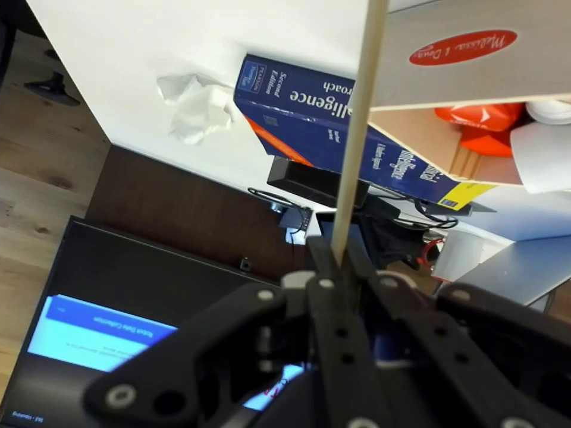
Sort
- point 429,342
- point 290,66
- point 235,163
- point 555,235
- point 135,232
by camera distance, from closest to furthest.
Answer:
point 429,342 < point 290,66 < point 555,235 < point 235,163 < point 135,232

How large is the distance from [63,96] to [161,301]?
871 millimetres

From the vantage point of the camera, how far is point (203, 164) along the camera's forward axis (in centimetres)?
132.0

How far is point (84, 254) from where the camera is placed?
1.433 meters

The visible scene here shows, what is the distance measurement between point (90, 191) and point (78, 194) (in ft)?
0.169

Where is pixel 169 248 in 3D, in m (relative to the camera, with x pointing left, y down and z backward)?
(0.413, 0.122, -1.526)

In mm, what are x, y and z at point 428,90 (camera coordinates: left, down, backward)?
(-73, -64, -232)

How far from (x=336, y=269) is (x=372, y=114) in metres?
0.167

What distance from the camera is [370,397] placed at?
0.076 metres

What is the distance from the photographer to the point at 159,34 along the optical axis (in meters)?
0.416

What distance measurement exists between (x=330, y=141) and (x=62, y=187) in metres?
1.713

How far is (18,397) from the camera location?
1.332 m

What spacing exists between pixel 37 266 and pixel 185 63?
1647 millimetres

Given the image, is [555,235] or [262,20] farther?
[555,235]

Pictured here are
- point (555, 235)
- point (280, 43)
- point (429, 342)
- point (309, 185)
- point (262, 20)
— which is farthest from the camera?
point (555, 235)

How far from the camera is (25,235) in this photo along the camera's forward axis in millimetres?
1765

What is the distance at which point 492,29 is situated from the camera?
21.6 cm

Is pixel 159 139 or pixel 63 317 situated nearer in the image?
pixel 159 139

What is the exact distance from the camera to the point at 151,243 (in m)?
1.507

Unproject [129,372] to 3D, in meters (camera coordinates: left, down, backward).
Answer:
(0.032, 0.033, -0.088)

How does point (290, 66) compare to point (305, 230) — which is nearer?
point (290, 66)

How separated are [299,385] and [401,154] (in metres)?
0.336

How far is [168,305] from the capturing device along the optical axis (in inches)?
58.87
